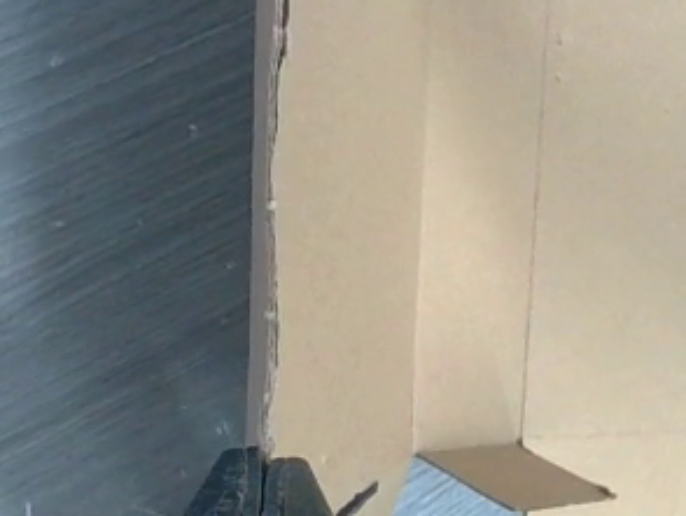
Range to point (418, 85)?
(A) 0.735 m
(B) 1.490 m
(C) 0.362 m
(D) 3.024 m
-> C
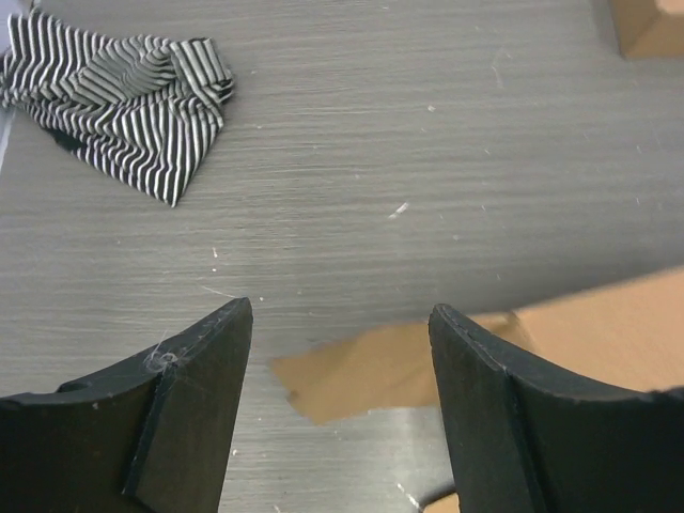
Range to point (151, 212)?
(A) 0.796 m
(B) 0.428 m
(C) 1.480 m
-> B
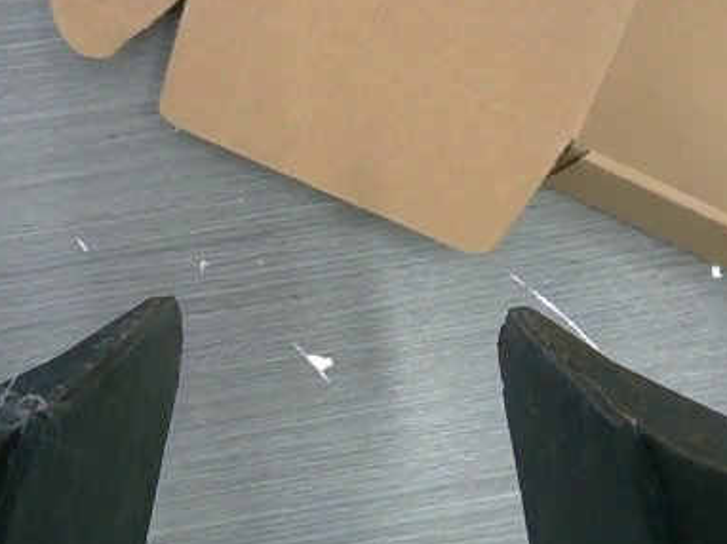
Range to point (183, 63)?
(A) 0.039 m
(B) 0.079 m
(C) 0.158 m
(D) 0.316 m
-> D
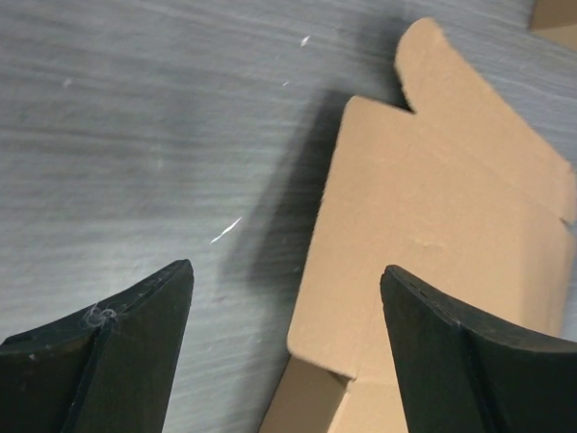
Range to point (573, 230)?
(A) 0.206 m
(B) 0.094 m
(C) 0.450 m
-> C
